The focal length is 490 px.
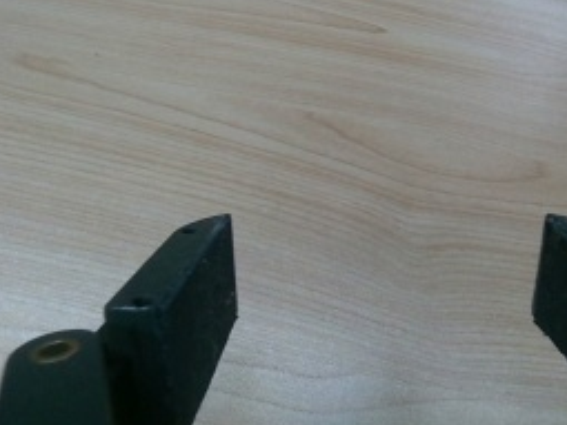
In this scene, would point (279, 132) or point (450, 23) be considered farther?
point (450, 23)

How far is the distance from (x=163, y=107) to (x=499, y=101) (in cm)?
13.9

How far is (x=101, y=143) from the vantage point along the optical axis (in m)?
0.19

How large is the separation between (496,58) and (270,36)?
0.10 meters

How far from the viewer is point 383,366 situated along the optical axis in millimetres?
148

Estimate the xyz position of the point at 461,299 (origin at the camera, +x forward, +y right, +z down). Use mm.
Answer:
(159, 61, 30)

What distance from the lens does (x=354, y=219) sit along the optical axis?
172mm

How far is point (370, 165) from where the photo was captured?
0.600ft

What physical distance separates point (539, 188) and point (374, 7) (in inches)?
4.46

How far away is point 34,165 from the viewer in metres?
0.18

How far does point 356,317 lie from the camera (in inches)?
6.14

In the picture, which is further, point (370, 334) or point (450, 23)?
point (450, 23)

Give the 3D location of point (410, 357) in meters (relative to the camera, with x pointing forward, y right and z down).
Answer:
(0.150, 0.041, 0.046)

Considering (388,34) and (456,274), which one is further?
(388,34)

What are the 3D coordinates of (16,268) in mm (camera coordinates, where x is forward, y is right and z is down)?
(163, -83, 18)

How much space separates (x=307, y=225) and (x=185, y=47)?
97 mm

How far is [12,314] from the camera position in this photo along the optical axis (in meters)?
0.16

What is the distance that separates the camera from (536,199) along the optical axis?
17.7cm

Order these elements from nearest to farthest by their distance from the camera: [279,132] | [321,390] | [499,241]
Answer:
[321,390] → [499,241] → [279,132]

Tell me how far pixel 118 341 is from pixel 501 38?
217 millimetres

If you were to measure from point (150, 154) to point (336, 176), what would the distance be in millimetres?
69

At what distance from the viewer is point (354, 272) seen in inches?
6.42

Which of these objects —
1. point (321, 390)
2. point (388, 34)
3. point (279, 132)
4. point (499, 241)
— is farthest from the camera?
point (388, 34)
